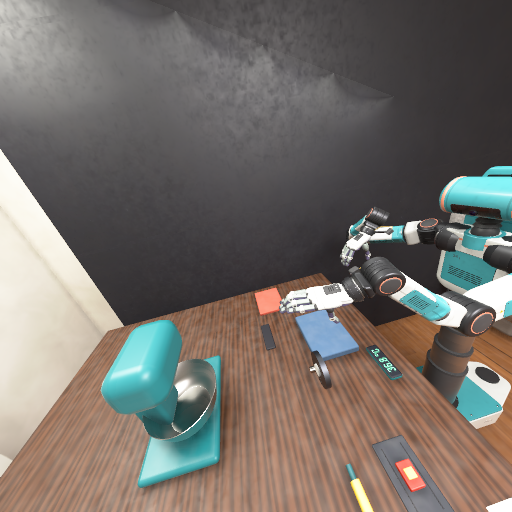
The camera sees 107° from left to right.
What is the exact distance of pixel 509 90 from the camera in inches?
46.54

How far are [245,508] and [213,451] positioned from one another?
153 millimetres

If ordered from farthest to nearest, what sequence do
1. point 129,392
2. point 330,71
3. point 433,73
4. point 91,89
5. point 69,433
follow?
1. point 433,73
2. point 330,71
3. point 91,89
4. point 69,433
5. point 129,392

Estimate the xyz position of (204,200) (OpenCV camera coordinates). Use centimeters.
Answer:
(-31.8, -34.3, 115.0)

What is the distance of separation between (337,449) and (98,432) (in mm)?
900

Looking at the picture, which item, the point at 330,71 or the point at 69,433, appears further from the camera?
the point at 330,71

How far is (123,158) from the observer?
1000mm

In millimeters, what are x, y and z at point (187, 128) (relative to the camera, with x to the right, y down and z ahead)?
(-366, -680, 993)

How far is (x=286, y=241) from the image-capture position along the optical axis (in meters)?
1.35

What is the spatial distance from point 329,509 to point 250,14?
71.54 inches

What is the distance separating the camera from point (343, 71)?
3.293ft

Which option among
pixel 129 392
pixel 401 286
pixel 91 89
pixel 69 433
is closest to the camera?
pixel 401 286

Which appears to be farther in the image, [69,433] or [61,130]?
[61,130]

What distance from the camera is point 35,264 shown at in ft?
6.25

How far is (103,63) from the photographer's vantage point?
0.85 metres

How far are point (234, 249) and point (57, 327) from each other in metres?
2.19

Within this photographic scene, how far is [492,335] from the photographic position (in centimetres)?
158.7

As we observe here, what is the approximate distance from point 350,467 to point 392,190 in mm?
1507

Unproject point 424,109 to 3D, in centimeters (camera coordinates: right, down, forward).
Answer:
(103.8, -90.2, 114.6)

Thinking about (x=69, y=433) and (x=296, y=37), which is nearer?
(x=69, y=433)

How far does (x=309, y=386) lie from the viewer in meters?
0.73

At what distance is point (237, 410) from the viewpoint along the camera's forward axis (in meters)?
0.71

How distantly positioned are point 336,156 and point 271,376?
50.46 inches
